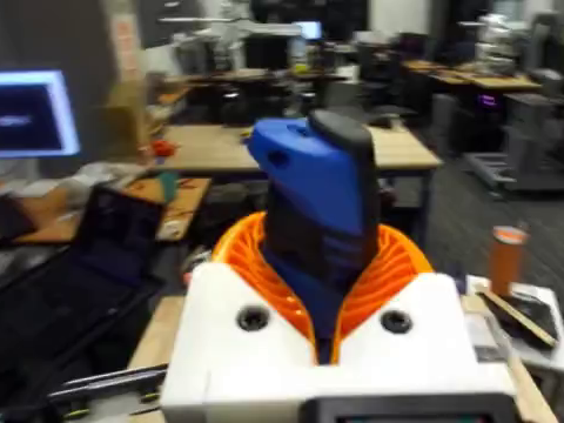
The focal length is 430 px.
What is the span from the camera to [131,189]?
6.561 feet

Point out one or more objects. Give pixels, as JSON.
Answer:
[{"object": "blue screwdriver", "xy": [311, 194]}]

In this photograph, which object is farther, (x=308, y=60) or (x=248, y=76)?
(x=308, y=60)

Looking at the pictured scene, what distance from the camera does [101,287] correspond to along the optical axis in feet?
3.62

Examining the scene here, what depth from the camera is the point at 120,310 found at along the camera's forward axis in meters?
1.03

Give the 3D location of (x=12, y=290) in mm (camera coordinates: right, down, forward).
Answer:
(-676, 199, 1130)

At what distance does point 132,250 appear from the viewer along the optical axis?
1136 mm

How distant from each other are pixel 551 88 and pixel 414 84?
2.74m

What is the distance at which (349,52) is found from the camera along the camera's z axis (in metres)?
6.99

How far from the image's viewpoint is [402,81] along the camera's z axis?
267.86 inches

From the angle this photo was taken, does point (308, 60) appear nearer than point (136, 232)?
No

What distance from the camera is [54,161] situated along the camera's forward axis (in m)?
2.29

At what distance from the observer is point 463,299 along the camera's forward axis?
3.304ft

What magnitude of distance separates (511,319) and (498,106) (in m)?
4.21

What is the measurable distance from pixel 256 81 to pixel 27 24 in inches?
118.37

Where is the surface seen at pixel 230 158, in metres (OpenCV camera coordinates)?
(-0.288, -0.305, 2.462)

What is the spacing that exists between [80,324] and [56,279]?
20.1 cm

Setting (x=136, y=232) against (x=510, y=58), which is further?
(x=510, y=58)
